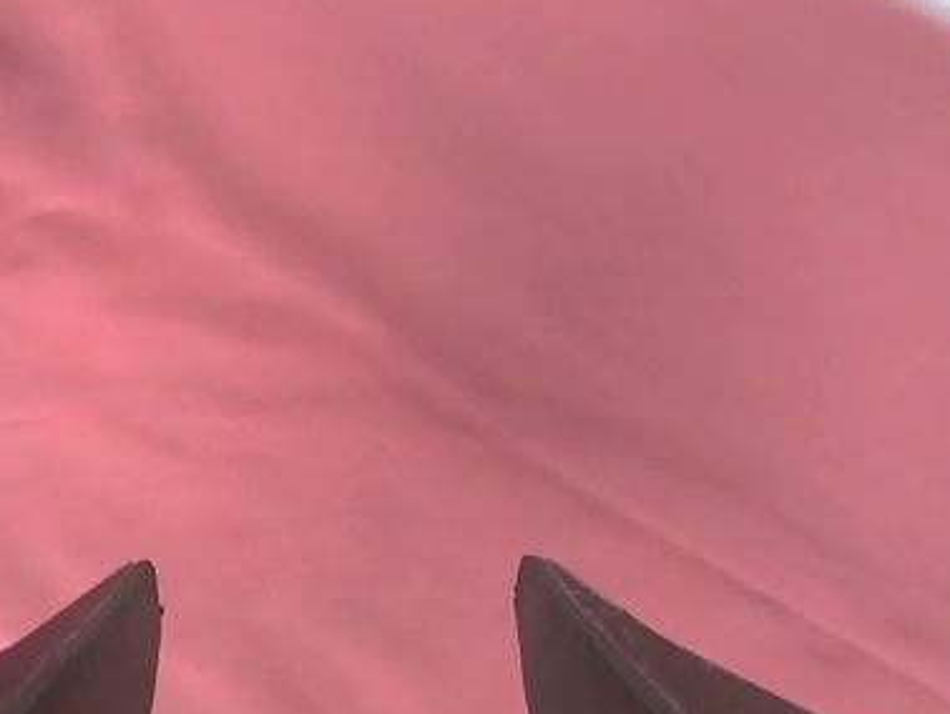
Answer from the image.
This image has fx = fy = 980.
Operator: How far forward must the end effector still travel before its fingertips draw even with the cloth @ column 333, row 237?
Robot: Around 134 millimetres forward.
